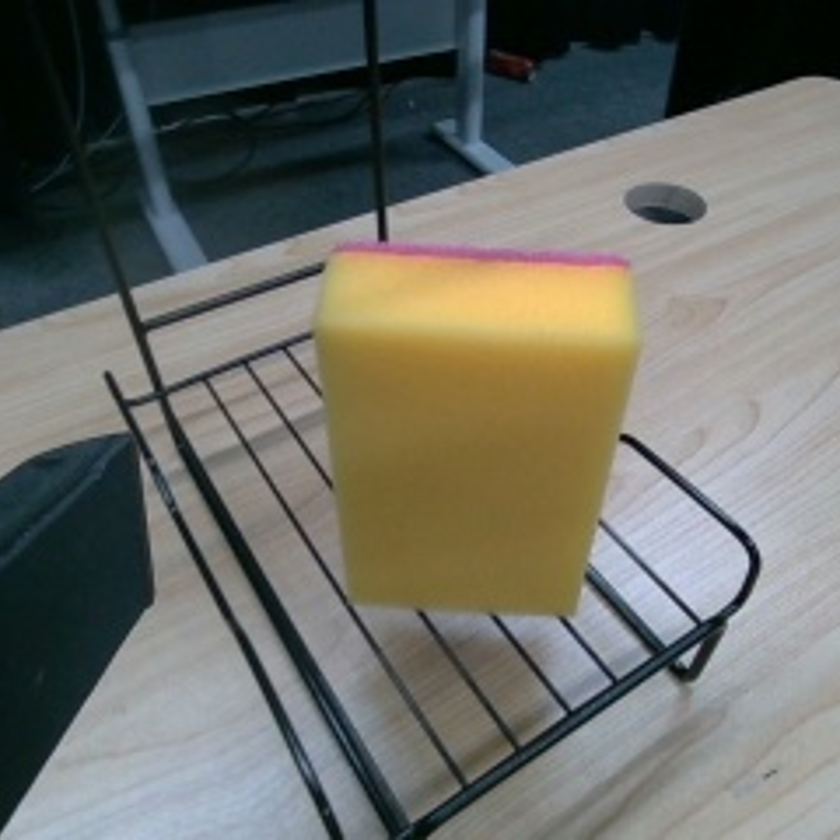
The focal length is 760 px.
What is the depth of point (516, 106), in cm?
208.7
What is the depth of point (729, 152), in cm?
51.3
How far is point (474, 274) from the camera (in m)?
0.167
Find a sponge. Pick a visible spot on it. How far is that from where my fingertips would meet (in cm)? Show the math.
Where the fingertips would meet: at (492, 471), depth: about 11.4 cm
Sponge: at (474, 341), depth: about 15.9 cm
Ahead = object depth - fingertip depth = 15.9 - 11.4 = 4.5 cm
Right of the fingertips: about 0.0 cm
Down from the fingertips: about -2.4 cm
Distance = sqrt(ahead^2 + right^2 + down^2) = sqrt(4.5^2 + 0.0^2 + (-2.4)^2) = 5.1 cm
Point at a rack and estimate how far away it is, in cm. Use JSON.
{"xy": [425, 701], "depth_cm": 25.0}
